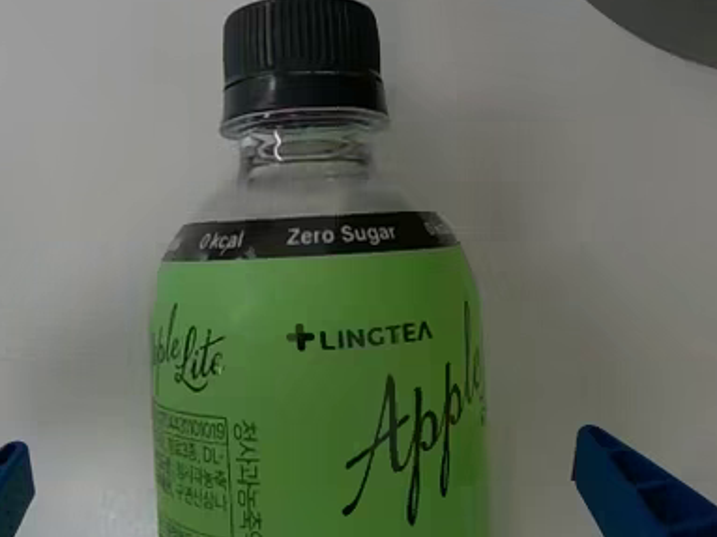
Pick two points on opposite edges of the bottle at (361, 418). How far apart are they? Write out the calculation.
Physical size ≈ 5.7 cm
Edge pixels: (154, 427), (483, 413)
Size in pixels = √((483 − 154)² + (427 − 413)²) = 329 px
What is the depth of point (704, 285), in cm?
17.7
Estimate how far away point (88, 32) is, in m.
0.177
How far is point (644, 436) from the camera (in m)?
0.177
